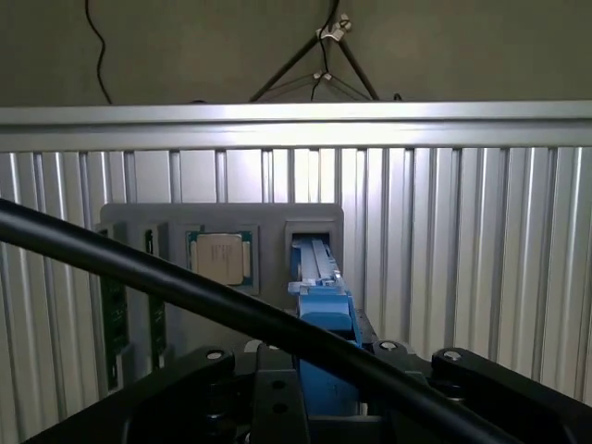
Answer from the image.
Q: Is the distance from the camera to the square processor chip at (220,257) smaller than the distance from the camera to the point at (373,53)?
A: Yes.
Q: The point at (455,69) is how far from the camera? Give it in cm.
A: 111.6
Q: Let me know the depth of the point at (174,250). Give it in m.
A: 0.304
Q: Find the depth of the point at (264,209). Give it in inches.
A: 12.0
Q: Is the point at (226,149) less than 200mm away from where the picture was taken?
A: No.
